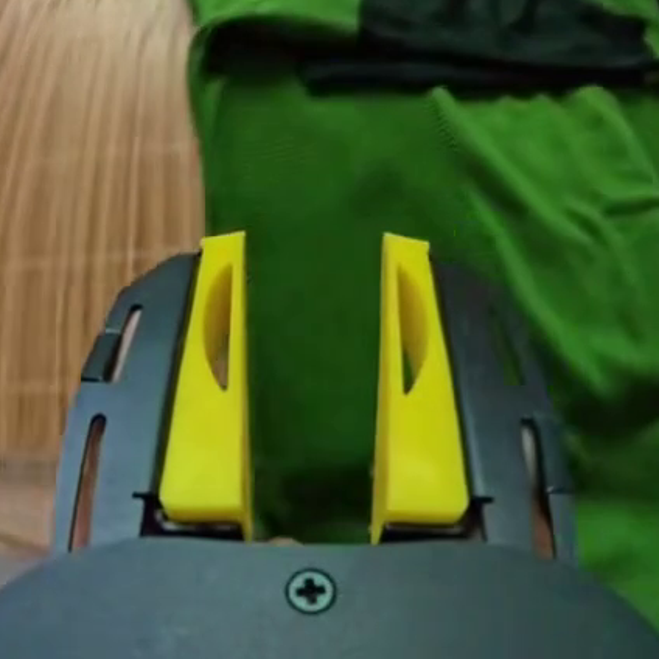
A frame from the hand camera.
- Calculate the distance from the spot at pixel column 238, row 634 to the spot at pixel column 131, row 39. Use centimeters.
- 37.6 cm
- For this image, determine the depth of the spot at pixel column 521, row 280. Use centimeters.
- 25.9 cm
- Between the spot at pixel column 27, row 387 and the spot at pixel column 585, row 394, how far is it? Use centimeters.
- 33.1 cm
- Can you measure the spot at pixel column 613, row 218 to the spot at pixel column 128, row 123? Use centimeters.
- 36.3 cm
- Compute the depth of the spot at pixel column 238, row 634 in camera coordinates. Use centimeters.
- 4.8 cm
